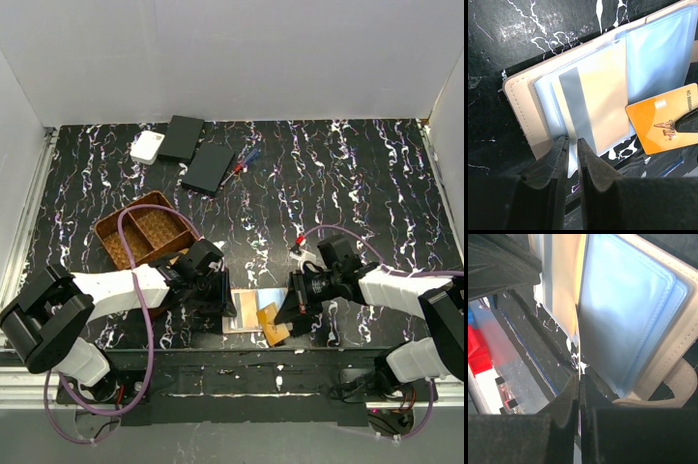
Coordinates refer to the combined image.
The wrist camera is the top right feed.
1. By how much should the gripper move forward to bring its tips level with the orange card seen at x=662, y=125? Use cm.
2.7
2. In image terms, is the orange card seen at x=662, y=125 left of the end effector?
No
